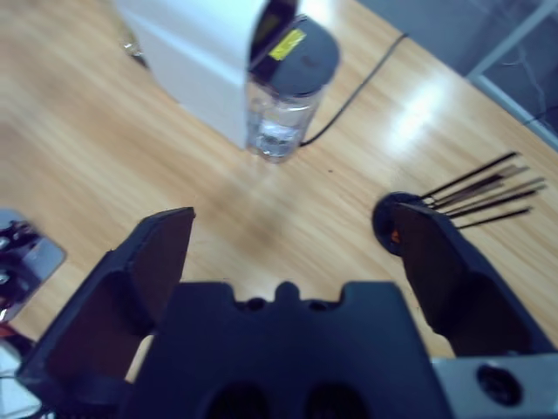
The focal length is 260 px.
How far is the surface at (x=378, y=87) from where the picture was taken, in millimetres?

About 484 mm

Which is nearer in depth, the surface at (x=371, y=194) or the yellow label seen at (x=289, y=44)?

The yellow label seen at (x=289, y=44)

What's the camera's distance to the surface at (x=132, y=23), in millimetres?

About 300 mm

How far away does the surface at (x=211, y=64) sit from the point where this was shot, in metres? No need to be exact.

About 0.27 m

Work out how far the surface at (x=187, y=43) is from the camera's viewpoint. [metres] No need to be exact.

About 0.27 m

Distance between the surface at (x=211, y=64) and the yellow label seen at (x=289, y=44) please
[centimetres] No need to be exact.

About 9 cm

